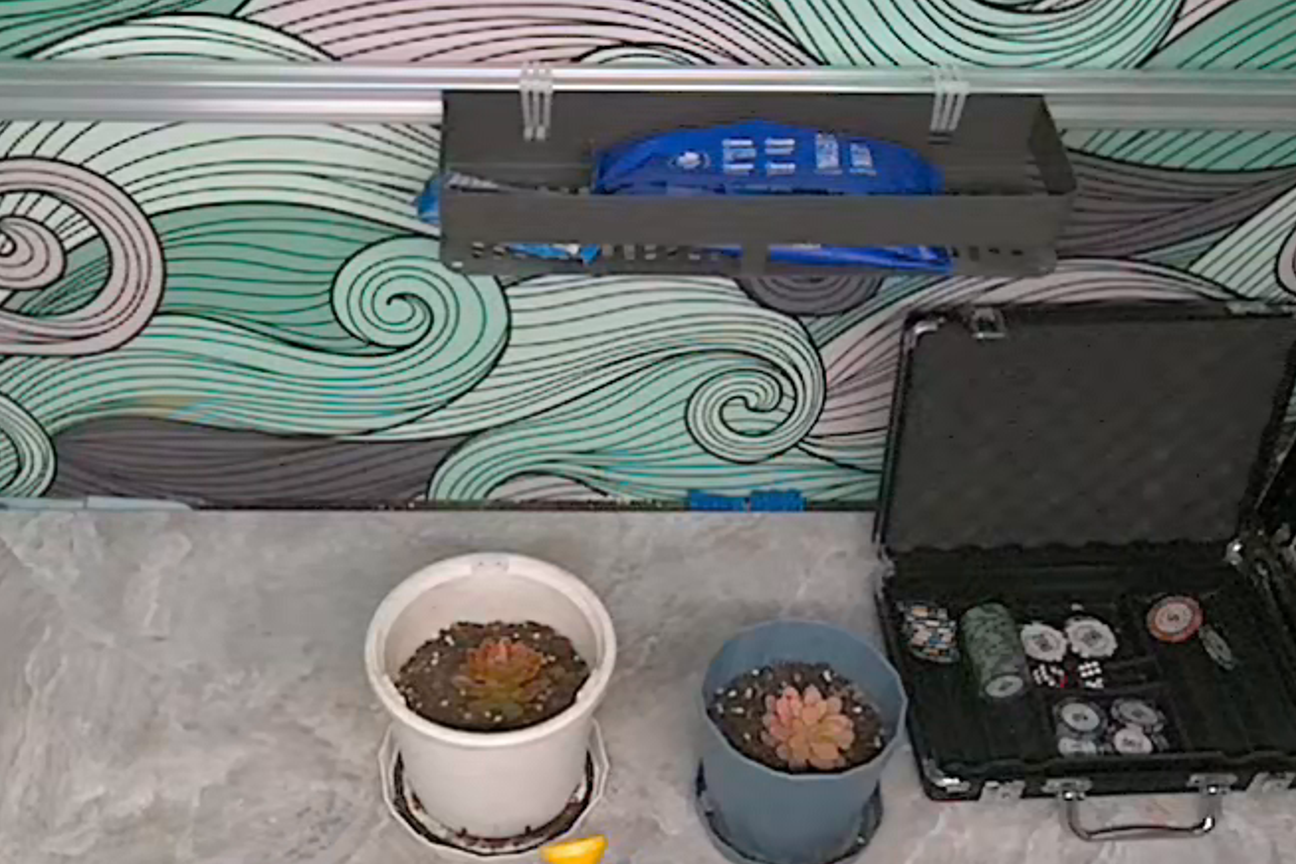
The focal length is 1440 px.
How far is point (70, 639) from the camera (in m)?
1.15
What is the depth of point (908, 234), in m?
0.91
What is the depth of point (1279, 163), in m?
1.03
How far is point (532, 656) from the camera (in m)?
1.00
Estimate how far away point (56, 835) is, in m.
1.03
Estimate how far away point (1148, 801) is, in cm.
105.1
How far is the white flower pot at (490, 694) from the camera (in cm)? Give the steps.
Physical size ≈ 19.5 cm
Opposite edges: (490, 555), (490, 833)
Size in the image = 833 − 555 = 278 px
Distance from the camera = focal length × physical size / size in the image = 1440 × 19.5 / 278 = 101.0 cm
